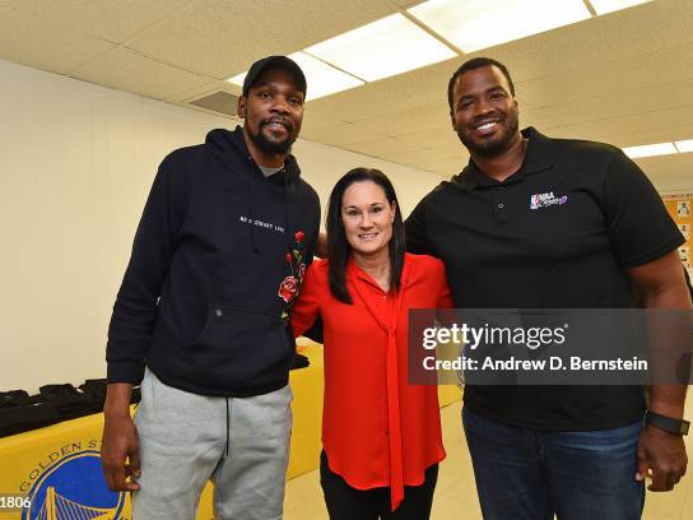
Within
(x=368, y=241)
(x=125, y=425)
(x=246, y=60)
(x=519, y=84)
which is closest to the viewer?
(x=125, y=425)

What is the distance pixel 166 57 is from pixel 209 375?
243 centimetres

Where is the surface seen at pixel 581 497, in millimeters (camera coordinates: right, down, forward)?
(596, 603, 1212)

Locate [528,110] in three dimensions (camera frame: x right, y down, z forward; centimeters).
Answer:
(154, -127, 405)

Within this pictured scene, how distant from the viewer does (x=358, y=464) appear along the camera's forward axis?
4.27ft

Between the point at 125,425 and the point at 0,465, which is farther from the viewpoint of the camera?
the point at 0,465

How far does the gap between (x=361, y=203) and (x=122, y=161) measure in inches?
111

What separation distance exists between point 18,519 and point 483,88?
247 cm

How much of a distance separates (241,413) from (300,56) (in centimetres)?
239

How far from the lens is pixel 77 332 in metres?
3.35

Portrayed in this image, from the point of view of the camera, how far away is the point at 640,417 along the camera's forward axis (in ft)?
4.08

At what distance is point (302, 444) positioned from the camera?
10.3 ft

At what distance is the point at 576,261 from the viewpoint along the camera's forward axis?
124 centimetres

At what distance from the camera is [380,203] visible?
148cm

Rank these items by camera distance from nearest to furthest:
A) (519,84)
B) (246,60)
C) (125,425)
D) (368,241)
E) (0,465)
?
(125,425) → (368,241) → (0,465) → (246,60) → (519,84)

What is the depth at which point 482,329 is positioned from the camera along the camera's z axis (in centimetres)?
138

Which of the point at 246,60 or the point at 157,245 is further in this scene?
the point at 246,60

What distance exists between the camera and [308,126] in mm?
4529

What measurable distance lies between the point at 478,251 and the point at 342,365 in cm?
50

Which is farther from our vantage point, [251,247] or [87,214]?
[87,214]

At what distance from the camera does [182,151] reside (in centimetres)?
136

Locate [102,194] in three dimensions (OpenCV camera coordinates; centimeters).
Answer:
(-181, -49, 348)

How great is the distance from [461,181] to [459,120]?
18 centimetres
